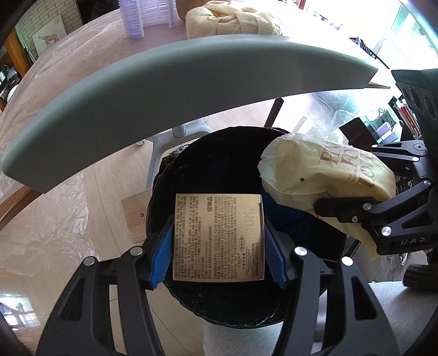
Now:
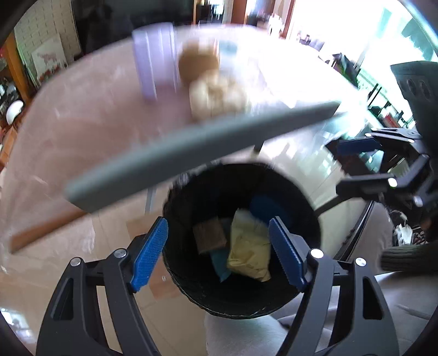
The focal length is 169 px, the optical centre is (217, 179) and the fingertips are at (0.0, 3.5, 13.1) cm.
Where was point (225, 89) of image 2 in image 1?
[239, 12]
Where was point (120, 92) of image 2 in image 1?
[105, 41]
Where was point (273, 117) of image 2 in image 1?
[310, 48]
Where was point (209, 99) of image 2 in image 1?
[213, 18]
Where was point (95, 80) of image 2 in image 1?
[83, 39]
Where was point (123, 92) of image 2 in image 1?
[108, 40]
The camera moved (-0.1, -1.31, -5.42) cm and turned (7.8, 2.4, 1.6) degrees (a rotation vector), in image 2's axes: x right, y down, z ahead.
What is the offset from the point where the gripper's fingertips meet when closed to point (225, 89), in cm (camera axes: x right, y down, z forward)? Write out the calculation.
In image 1: (239, 12)
Lens distortion: too large to triangulate
Estimated depth ≈ 12.3 cm
Right of the camera ≈ 0.7 cm
Down from the camera ≈ -7.3 cm
From the fingertips = (right, down, depth) − fingertips = (0.7, -7.3, 12.3) − (0.0, 3.5, 13.1) = (0.7, -10.8, -0.8) cm
Between the fingers? no
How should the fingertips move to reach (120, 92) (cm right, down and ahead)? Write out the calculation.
In image 1: (105, 41)
Lens distortion: too large to triangulate
Estimated depth ≈ 15.5 cm
Right of the camera ≈ -11.4 cm
Down from the camera ≈ -10.2 cm
From the fingertips = (right, down, depth) − fingertips = (-11.4, -10.2, 15.5) − (0.0, 3.5, 13.1) = (-11.4, -13.7, 2.4) cm
Between the fingers? no
